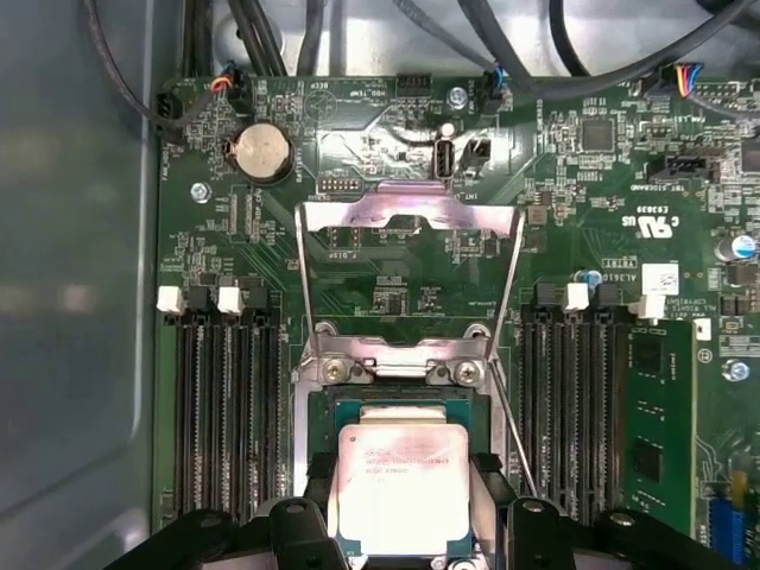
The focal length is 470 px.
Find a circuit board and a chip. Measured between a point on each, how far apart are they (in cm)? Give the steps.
Circuit board: at (629, 181), depth ≈ 17.1 cm
Chip: at (597, 139), depth ≈ 17.2 cm
Gap in the image plane ≈ 1.9 cm
Depth gap = 17.2 - 17.1 = 0.1 cm
Distance = √(gap in the image plane² + depth gap²) = √(1.9² + 0.1²) = 1.9 cm
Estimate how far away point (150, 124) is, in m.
0.17
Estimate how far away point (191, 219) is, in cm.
17.4
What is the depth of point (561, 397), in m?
0.17
